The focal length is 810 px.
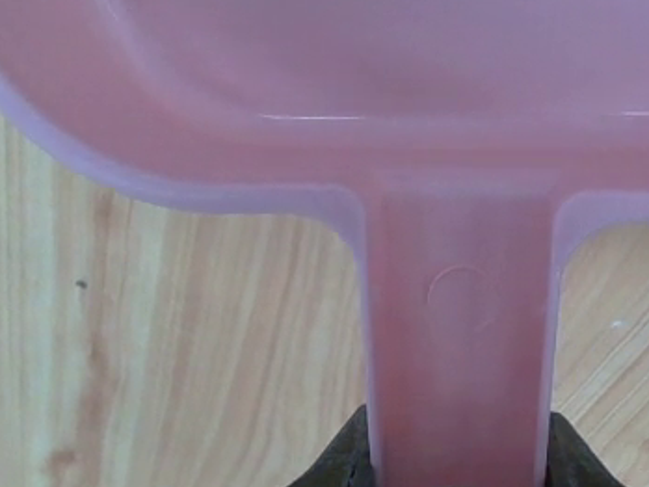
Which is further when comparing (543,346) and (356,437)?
(356,437)

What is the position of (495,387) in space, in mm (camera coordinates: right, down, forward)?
(22, 19, 103)

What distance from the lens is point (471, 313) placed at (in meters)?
0.101

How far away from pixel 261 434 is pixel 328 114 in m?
0.147

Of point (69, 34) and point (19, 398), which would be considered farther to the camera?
point (19, 398)

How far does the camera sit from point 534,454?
10.4 centimetres

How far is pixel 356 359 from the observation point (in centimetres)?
22.3

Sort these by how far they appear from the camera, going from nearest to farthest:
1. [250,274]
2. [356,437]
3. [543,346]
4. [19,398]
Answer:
1. [543,346]
2. [356,437]
3. [250,274]
4. [19,398]

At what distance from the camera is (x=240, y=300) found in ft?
0.729

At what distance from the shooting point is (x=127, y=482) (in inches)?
11.24

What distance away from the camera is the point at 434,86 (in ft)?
0.412

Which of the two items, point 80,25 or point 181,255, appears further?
point 181,255

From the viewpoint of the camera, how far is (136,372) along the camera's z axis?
9.86 inches

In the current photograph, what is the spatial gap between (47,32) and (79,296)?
0.129 meters

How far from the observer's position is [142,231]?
0.218 m

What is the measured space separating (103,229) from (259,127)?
103mm

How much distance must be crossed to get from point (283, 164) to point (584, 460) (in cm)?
5.8

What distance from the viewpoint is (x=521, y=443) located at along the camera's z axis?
10.3 cm

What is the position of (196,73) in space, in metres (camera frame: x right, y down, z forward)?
(-0.019, -0.026, 0.133)

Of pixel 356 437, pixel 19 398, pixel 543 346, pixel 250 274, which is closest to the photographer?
pixel 543 346

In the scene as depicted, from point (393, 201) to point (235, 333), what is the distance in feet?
0.455

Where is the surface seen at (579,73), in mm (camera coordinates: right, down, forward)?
(39, -26, 121)
